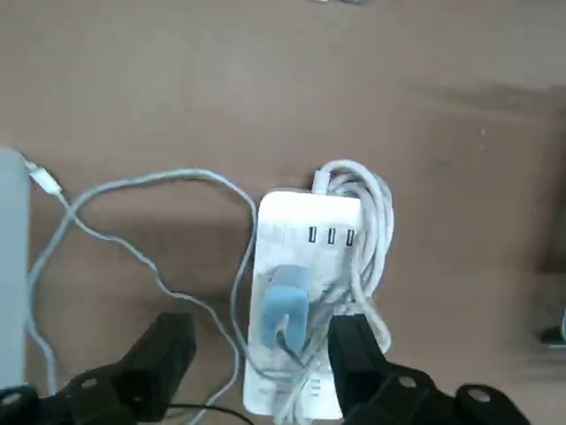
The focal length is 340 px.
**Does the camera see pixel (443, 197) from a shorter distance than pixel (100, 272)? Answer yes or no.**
No.

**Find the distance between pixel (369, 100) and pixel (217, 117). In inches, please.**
~4.9 inches.

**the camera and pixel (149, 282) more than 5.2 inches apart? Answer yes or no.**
Yes.

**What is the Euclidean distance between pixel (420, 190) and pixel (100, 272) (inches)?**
~10.7 inches.

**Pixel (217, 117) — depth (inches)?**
~9.9 inches.

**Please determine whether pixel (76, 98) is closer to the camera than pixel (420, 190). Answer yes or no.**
Yes.

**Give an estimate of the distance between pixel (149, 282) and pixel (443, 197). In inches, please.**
~10.4 inches.

